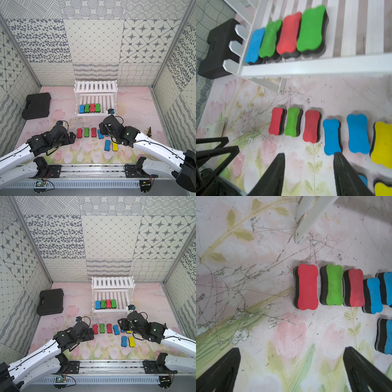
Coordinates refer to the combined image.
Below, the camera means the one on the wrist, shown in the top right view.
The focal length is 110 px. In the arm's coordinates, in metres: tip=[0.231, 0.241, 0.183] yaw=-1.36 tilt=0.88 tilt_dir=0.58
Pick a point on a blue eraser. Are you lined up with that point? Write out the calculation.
Blue eraser: pixel (332, 136)
Spot straight below the gripper: (338, 146)
Offset right in the picture ≈ -0.012 m
Offset up in the picture ≈ 0.017 m
Picture right, in the arm's axes = (cos(yaw), sin(yaw)) = (cos(-1.36), sin(-1.36)) = (0.209, -0.978)
Picture up, in the arm's axes = (-sin(yaw), cos(yaw)) = (0.978, 0.209)
Move = offset right × picture right + offset up × picture up = -0.012 × (0.209, -0.978) + 0.017 × (0.978, 0.209) = (0.014, 0.015) m
Goal = tip + move = (0.231, 0.241) + (0.014, 0.015) = (0.245, 0.256) m
Length of the move = √(0.014² + 0.015²) = 0.021 m
Lined up (within 0.02 m)? 0.021 ≥ 0.02, so no
